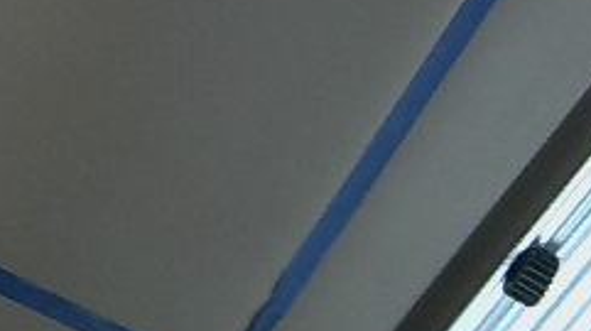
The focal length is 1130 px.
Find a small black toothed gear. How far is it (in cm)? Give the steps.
Location: (533, 268)
Endpoints: (515, 300), (546, 247)
Apparent size = √((546 − 515)² + (300 − 247)²) = 61 px
Real size ≈ 2.3 cm
Depth = focal length × real size ÷ apparent size = 1130 × 2.3 ÷ 61 = 42.6 cm
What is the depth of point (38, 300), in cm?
41.9
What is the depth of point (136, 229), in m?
0.412
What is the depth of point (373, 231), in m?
0.415
